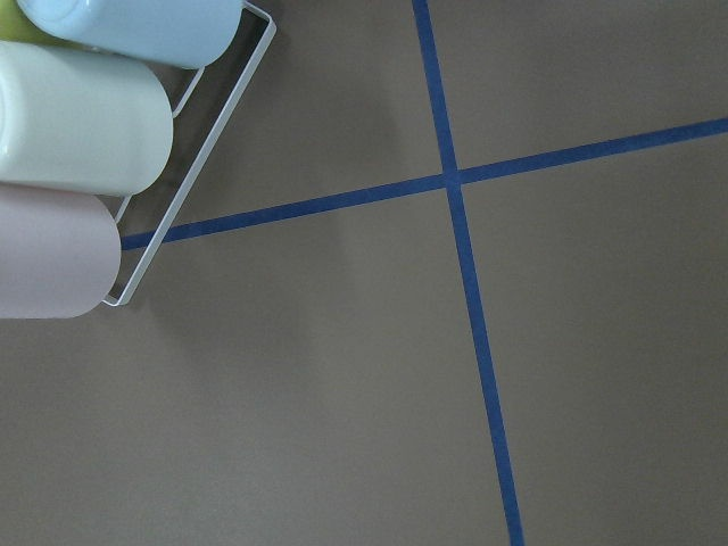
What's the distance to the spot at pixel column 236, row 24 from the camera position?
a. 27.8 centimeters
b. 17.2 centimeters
a
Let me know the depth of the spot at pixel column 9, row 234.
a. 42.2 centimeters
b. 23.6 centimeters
b
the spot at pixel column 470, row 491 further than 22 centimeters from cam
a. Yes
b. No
a
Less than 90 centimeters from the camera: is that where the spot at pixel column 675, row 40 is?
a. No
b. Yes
b
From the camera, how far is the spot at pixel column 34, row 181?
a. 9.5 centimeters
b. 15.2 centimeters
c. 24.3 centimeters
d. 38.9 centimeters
c
